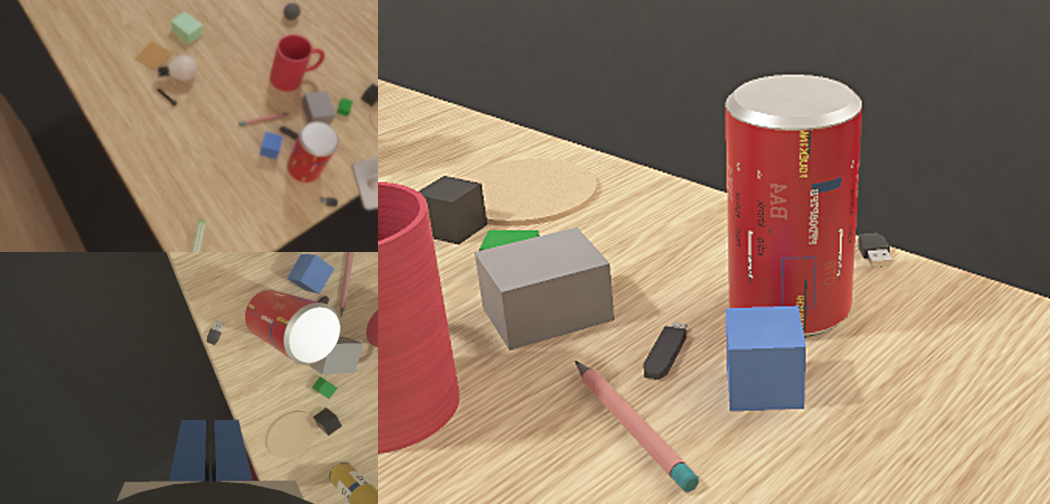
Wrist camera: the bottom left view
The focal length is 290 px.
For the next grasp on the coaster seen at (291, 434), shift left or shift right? right
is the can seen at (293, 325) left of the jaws Nope.
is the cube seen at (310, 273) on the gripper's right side Yep.
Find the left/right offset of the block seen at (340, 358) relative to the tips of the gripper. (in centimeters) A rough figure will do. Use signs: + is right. 19
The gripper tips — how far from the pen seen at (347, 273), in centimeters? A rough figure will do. 39
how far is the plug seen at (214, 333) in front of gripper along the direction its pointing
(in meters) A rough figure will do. 0.30
